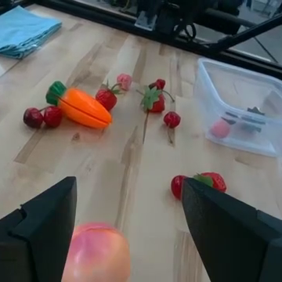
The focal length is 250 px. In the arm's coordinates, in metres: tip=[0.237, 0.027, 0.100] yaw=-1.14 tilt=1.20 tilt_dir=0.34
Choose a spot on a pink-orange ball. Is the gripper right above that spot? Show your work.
Pink-orange ball: pixel (93, 252)
Spot straight below the gripper: (90, 277)
Gap right in the picture ≈ 0.000 m
Gap up in the picture ≈ 0.015 m
Picture right, in the arm's axes = (cos(yaw), sin(yaw)) = (cos(-1.14), sin(-1.14)) = (0.418, -0.909)
Picture up, in the arm's axes = (-sin(yaw), cos(yaw)) = (0.909, 0.418)
Move = gap right × picture right + gap up × picture up = 0.000 × (0.418, -0.909) + 0.015 × (0.909, 0.418) = (0.014, 0.006) m
New position = tip + move = (0.237, 0.027) + (0.014, 0.006) = (0.251, 0.033) m
Distance to move = √(0.014² + 0.006²) = 0.015 m
Lined up (within 0.02 m)? 0.015 < 0.02, so yes
